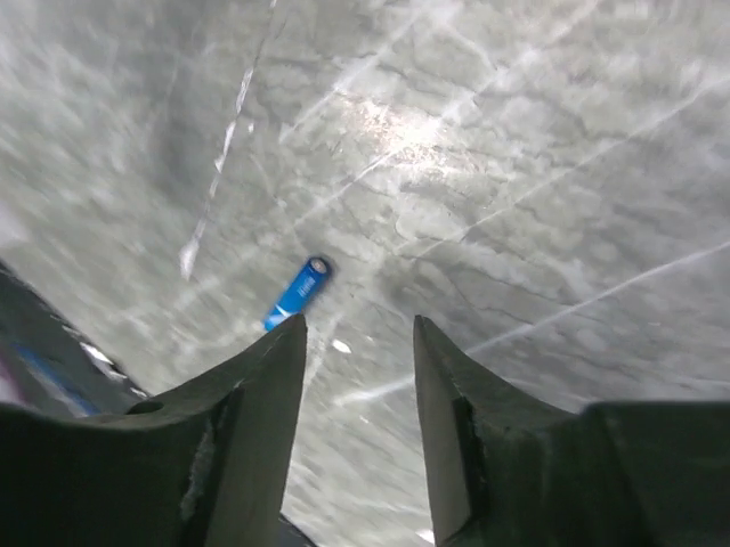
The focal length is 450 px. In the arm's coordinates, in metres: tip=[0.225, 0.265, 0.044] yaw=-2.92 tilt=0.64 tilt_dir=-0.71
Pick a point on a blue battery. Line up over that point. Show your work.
Blue battery: at (313, 276)
Spot straight below the gripper: (391, 293)
Gap right in the picture: about -0.031 m
Gap up in the picture: about 0.004 m
Picture right, in the arm's axes = (cos(yaw), sin(yaw)) = (cos(-2.92), sin(-2.92)) = (-0.976, -0.220)
Picture up, in the arm's axes = (-sin(yaw), cos(yaw)) = (0.220, -0.976)
Move = gap right * picture right + gap up * picture up = -0.031 * (-0.976, -0.220) + 0.004 * (0.220, -0.976) = (0.031, 0.003) m
Target = tip + move = (0.225, 0.265) + (0.031, 0.003) = (0.256, 0.268) m
Distance to move = sqrt(0.031^2 + 0.003^2) = 0.031 m
Lined up before the move (within 0.02 m)? 0.031 >= 0.02, so no
